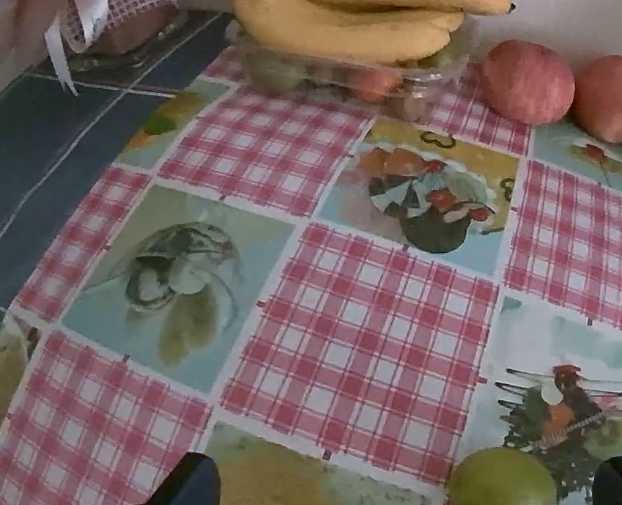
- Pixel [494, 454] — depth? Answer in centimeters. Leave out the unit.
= 17.2
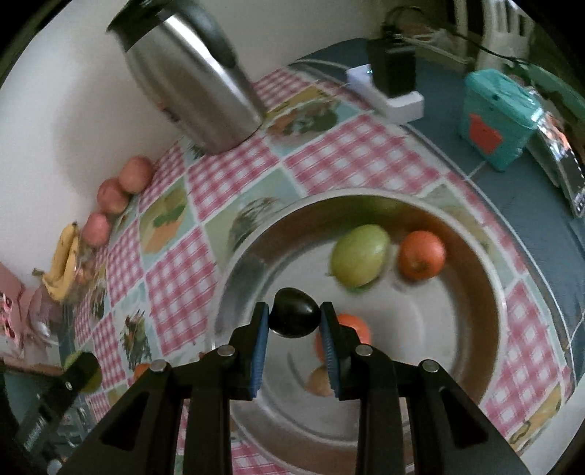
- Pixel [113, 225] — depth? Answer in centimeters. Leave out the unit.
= 38.2
